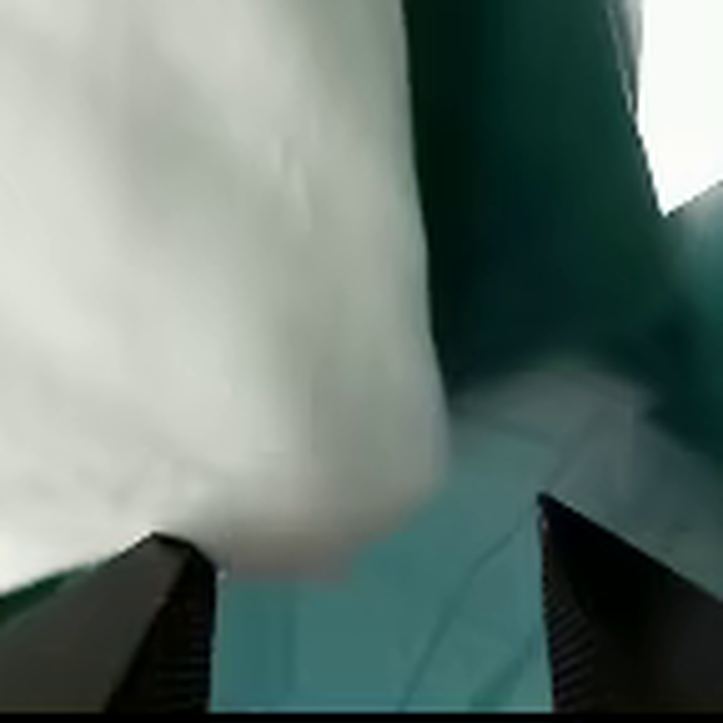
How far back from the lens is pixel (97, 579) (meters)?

Depth: 0.136 meters.

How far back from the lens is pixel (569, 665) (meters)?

Depth: 0.150 meters.

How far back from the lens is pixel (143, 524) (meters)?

Depth: 0.157 meters.

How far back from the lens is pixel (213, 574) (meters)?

Depth: 0.158 meters.

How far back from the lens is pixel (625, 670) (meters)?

Depth: 0.125 meters.

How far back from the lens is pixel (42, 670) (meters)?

Depth: 0.113 meters.

